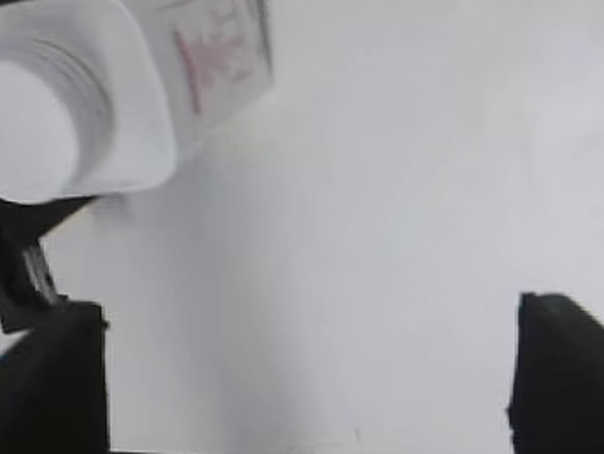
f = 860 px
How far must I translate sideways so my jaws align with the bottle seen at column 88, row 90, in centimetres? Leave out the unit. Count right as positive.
-5.4
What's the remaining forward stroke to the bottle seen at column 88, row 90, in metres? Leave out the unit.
0.110
